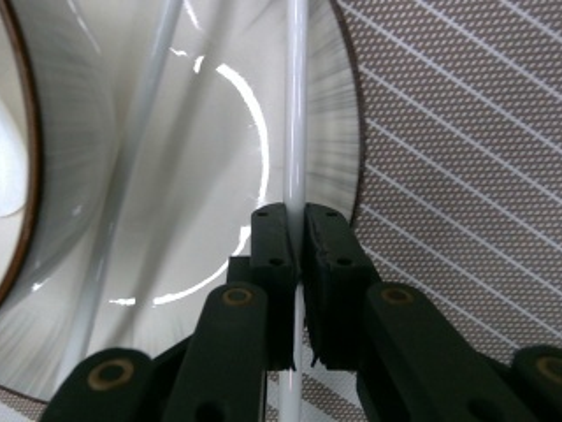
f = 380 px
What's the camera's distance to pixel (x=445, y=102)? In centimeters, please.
about 12.7cm
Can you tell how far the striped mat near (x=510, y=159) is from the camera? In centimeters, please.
about 13.0cm
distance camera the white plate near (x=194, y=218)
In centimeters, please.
about 13.8cm
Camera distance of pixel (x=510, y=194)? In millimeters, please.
about 133mm
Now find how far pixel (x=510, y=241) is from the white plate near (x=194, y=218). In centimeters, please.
about 11.3cm
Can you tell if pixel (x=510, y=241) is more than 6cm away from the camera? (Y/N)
Y
